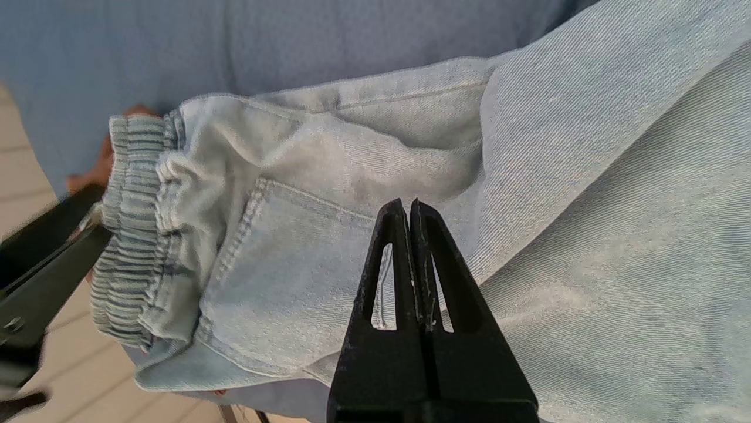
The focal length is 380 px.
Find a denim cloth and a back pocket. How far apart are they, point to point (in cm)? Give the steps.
Denim cloth: at (567, 143), depth ≈ 13.8 cm
Back pocket: at (285, 281), depth ≈ 23.5 cm
Gap in the image plane ≈ 14.3 cm
Depth gap = 23.5 - 13.8 = 9.7 cm
Straight-line distance = √(gap in the image plane² + depth gap²) = √(14.3² + 9.7²) = 17.3 cm
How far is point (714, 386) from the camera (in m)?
0.195
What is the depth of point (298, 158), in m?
0.238
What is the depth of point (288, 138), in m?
0.245
